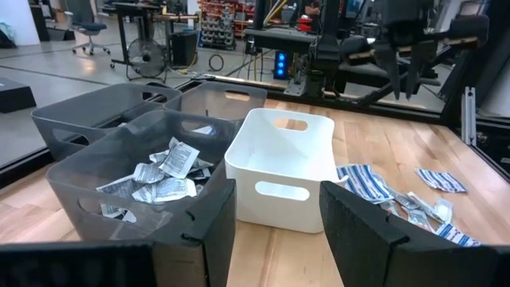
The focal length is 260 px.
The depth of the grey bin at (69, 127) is 32.5 centimeters.
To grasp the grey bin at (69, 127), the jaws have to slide left.
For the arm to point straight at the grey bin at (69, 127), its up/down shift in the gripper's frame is 3.3 centimeters down.
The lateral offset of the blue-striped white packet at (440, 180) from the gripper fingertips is 30.1 centimeters to the right.
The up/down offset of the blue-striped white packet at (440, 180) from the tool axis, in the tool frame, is 14.8 centimeters down.
